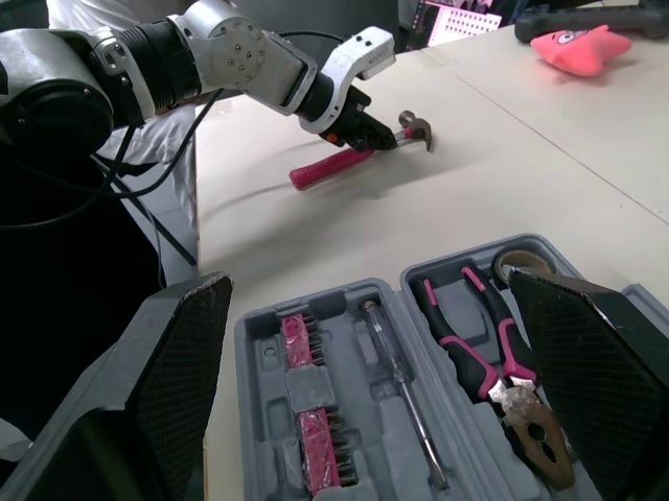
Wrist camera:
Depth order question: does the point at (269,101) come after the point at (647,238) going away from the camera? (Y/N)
Y.
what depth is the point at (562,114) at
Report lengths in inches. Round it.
About 18 inches.
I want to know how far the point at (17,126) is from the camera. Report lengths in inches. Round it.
About 10 inches.
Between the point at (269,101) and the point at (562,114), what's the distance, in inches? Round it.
About 13 inches.
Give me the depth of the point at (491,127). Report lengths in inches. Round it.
About 19 inches.
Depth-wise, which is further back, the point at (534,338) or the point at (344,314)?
The point at (344,314).
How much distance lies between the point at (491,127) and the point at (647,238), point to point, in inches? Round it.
About 8 inches.
